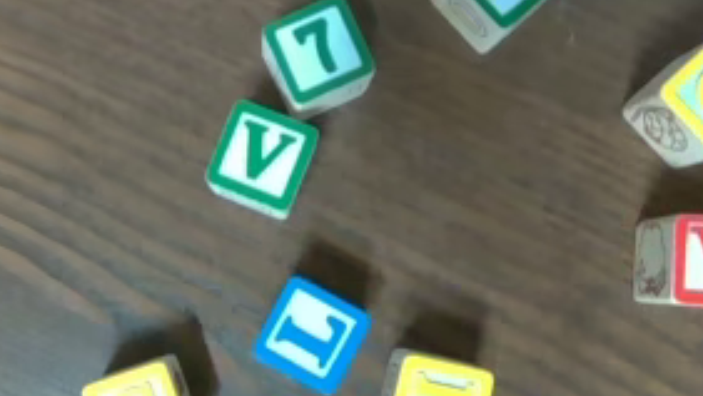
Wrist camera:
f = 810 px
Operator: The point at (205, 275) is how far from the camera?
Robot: About 292 mm
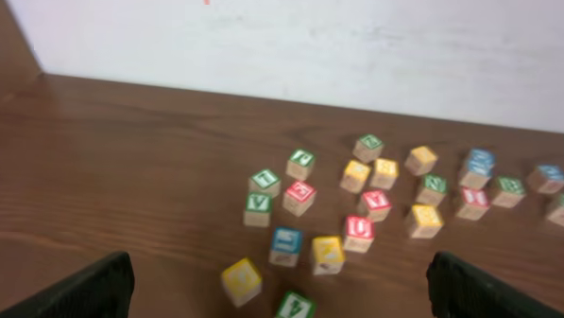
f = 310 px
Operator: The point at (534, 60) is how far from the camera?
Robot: About 507 mm
